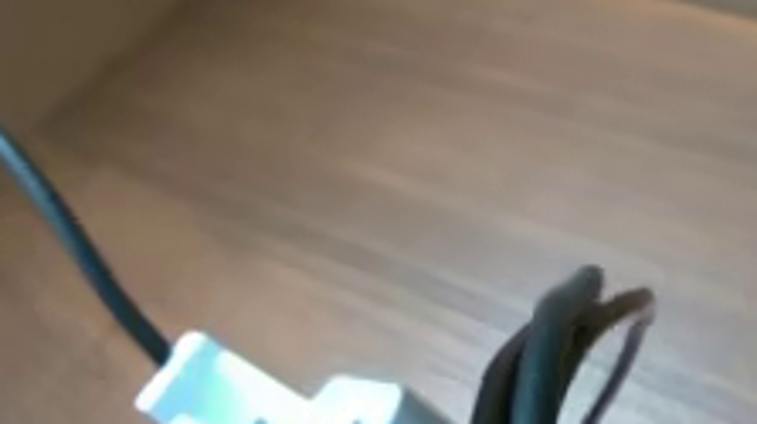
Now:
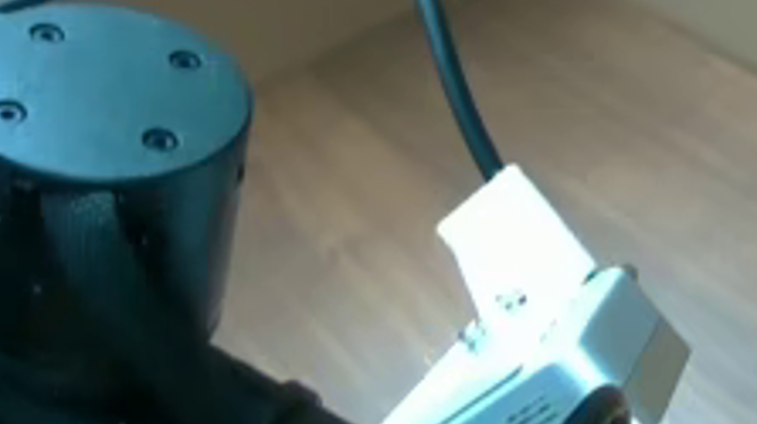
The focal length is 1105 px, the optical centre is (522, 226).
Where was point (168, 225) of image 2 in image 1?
moved
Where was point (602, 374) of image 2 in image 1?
moved
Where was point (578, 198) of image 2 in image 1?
[366, 179]
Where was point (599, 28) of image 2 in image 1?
out of view
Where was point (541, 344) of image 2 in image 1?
moved
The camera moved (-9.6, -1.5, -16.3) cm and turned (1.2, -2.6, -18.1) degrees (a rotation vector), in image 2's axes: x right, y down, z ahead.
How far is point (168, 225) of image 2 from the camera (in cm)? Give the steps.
In image 1: it moved, so can't triangulate
Depth ≈ 21.2 cm
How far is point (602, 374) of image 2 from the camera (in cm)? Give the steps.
In image 1: it moved, so can't triangulate
Depth ≈ 19.9 cm
